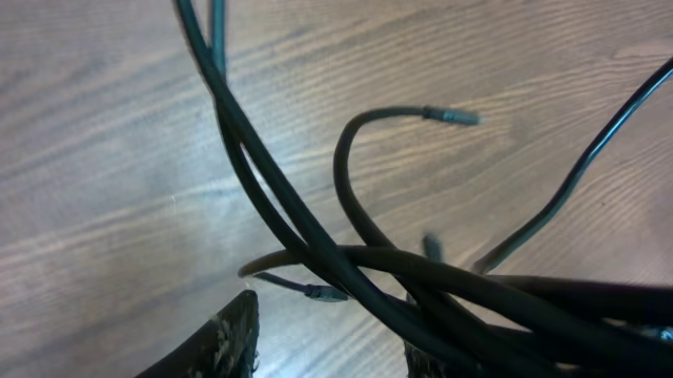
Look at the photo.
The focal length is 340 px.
The spot at <396, 211> lies at roughly 35.8 centimetres from the camera.
When the spot at <220, 244> and the spot at <580, 83> are compared by camera distance, the farther is the spot at <580, 83>.
Between the spot at <523, 56> and the spot at <144, 197>, the one closer to the camera is the spot at <144, 197>.
Between the spot at <301, 18> and the spot at <24, 57>, the one more in the foreground is the spot at <24, 57>.
The distance separating the spot at <220, 244> and the spot at <396, 211> is roughly 17.7 centimetres.
Straight-line distance, the spot at <523, 56> to the spot at <144, 197>: 48.9 centimetres.
